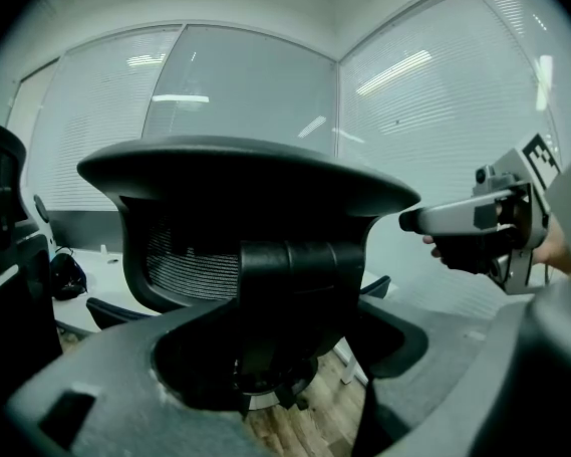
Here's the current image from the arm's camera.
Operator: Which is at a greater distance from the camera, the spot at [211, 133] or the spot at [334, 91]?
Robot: The spot at [334, 91]
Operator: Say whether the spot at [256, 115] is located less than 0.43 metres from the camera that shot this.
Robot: Nope
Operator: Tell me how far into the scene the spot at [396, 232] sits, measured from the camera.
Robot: 0.620 metres
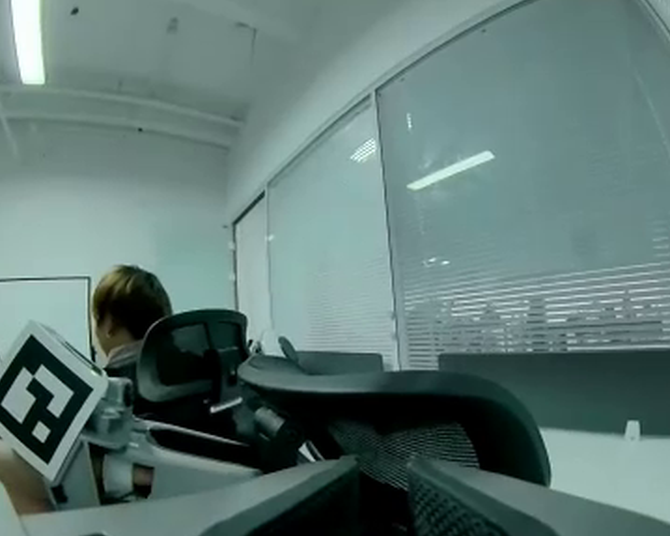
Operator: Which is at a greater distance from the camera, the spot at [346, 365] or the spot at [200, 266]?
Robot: The spot at [200, 266]
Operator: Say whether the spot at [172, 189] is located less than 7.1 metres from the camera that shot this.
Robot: Yep
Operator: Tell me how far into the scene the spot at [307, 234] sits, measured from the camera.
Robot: 1.830 metres
